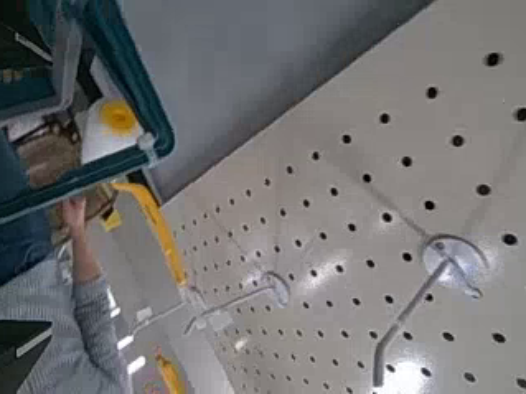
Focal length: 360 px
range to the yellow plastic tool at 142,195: 0.304 meters
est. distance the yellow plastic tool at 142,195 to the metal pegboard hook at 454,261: 0.228 meters
